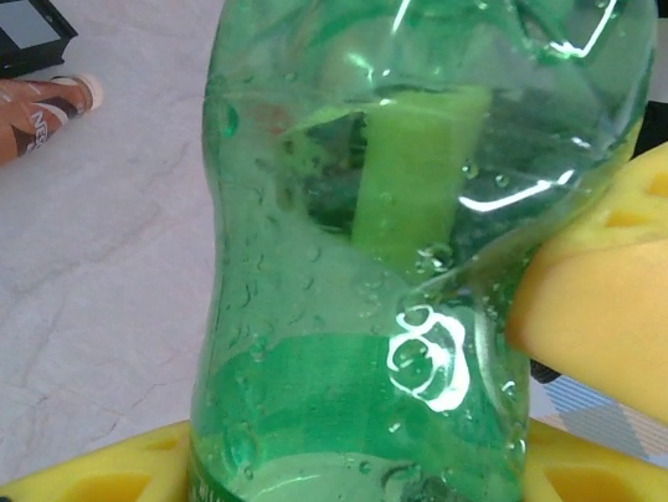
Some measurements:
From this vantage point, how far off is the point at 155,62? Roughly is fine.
55 centimeters
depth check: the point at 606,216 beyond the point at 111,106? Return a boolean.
false
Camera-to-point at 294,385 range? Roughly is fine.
6 centimeters
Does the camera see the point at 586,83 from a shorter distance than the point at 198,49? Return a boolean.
true
